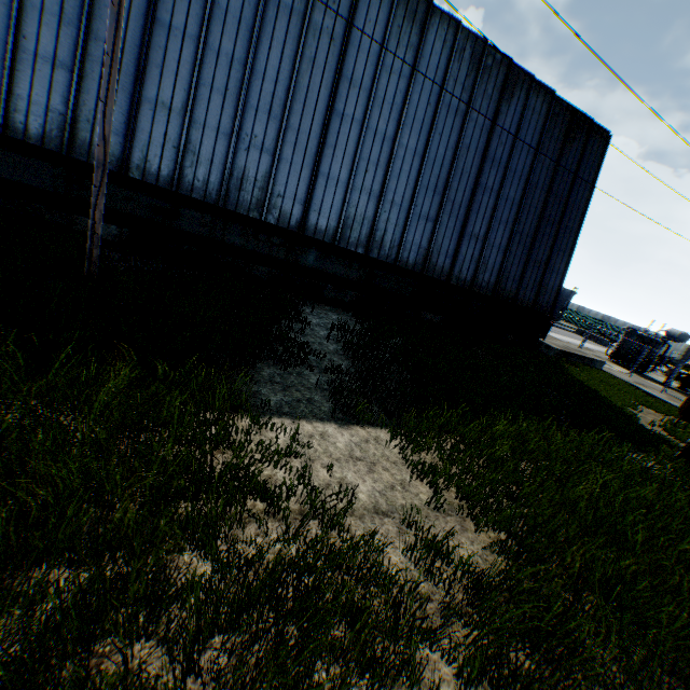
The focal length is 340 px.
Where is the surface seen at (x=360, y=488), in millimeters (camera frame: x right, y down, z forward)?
(210, 1934, 4637)

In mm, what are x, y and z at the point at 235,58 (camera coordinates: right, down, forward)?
(-3541, -9263, 11164)

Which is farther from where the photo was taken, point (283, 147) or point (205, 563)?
point (283, 147)

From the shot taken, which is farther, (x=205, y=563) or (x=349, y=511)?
(x=349, y=511)

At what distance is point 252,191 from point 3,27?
23.5ft

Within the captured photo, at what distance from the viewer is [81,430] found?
3395 mm

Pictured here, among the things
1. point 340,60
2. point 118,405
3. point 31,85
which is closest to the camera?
point 118,405

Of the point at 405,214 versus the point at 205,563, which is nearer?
the point at 205,563

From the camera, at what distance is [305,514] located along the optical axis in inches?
145

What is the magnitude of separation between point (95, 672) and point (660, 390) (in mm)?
27240

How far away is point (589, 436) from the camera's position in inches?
337

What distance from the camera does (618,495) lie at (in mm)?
6645

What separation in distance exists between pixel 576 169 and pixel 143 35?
19.1 metres

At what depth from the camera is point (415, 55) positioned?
1330 centimetres

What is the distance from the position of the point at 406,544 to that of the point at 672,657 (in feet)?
10.3

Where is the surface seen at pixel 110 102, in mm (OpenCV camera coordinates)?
(-4237, -4374, 6234)

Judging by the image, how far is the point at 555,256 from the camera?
1816cm

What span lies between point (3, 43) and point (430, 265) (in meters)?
15.0

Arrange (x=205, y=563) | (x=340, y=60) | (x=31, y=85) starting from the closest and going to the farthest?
(x=205, y=563) < (x=31, y=85) < (x=340, y=60)

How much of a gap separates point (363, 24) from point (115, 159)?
9.81 m

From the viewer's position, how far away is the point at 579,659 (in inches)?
130

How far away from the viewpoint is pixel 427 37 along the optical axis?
1332 centimetres

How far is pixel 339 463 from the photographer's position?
4.98 meters
